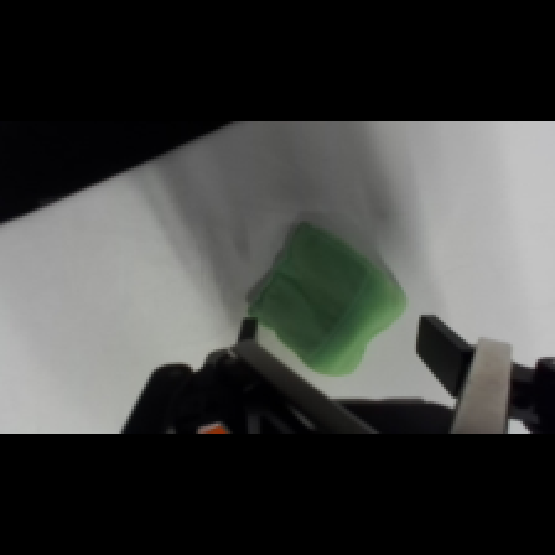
depth of the point at (325, 301)
Give it in centimetres. Round it. Somewhere near 20 cm.
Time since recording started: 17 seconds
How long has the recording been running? The recording has been running for 17 seconds.
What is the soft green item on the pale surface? It looks like a folded piece of green cloth.
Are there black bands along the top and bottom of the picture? Yes, there are.
Could you tell me how far apart the point at (325, 301) and point (221, 221) really are in centimetres? Round it. approx 9 cm
Could you estimate how far point (221, 221) is from the camera in centimetres? Round it. The camera is 20 cm from point (221, 221).
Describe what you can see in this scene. A piece of green fabric, partly folded, lies on a plain white surface. The jaws of a gripper reach in from the bottom edge, and a dark area fills the upper left corner. Soft shadows fall across the white surface.
